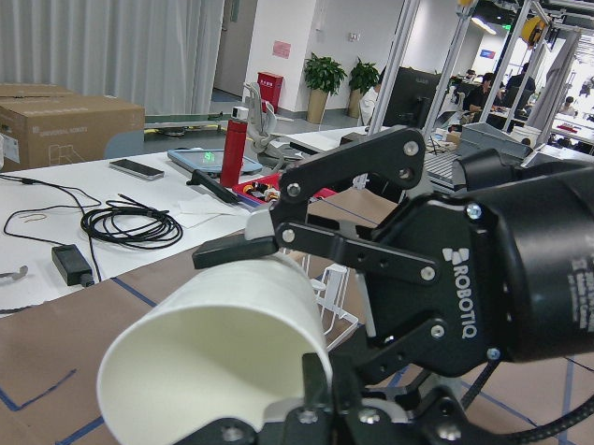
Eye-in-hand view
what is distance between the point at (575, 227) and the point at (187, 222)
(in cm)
108 cm
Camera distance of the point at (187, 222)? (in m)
1.16 m
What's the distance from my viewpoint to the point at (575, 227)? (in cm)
15 cm
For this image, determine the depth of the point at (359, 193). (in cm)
145 cm
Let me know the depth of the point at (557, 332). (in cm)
15 cm
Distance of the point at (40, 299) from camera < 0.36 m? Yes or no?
No
